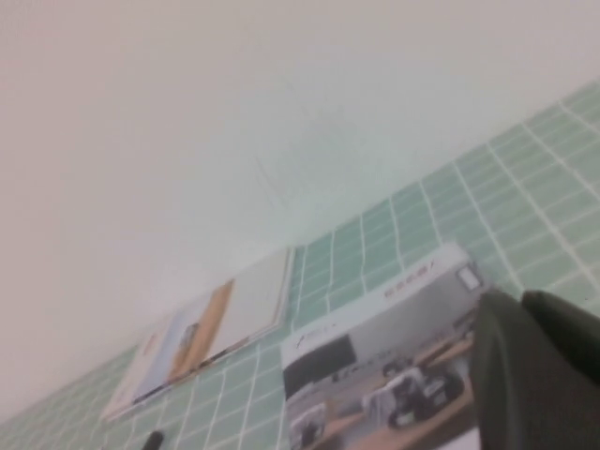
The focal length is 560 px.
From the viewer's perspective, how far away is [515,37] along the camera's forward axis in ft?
2.306

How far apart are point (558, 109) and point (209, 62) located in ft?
1.461

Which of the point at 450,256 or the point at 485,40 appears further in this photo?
the point at 485,40

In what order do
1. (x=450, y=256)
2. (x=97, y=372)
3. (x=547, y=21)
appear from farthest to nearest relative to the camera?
(x=97, y=372) > (x=547, y=21) > (x=450, y=256)

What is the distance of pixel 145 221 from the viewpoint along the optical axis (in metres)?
0.865

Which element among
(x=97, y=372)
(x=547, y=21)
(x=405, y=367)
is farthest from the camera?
(x=97, y=372)

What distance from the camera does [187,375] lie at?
723 mm

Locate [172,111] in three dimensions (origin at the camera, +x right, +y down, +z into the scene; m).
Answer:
(-0.163, -0.172, 0.773)

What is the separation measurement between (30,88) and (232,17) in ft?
0.970

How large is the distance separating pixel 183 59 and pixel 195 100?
2.15 inches

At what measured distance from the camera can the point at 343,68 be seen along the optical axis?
730mm

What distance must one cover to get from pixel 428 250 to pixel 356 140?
0.229 metres

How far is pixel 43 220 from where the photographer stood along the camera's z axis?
875 mm

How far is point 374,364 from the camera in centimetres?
49.8

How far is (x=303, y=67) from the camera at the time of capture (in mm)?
731

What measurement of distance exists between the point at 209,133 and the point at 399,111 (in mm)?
261

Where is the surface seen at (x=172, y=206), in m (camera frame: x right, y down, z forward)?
(-0.178, -0.046, 0.848)

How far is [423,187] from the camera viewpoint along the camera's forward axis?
76.4cm

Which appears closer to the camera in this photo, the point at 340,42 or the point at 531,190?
the point at 531,190

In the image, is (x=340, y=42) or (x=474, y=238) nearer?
(x=474, y=238)

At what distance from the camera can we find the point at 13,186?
850mm

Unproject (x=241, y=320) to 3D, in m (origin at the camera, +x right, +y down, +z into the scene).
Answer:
(-0.067, 0.111, 0.754)

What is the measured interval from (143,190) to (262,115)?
0.216 meters
